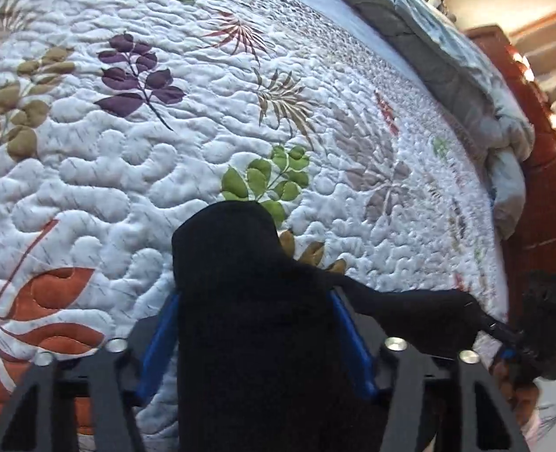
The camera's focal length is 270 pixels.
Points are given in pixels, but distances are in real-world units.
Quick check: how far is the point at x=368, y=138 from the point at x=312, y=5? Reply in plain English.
Straight-line distance, the point at x=368, y=138 to the point at x=312, y=5: 35.6 cm.

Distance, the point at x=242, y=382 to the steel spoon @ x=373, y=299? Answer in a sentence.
I can't tell, because I don't see any steel spoon.

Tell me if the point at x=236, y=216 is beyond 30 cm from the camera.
No

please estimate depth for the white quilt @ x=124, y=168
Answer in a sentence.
Relative to the camera, the white quilt @ x=124, y=168 sits at a depth of 13.2 cm.

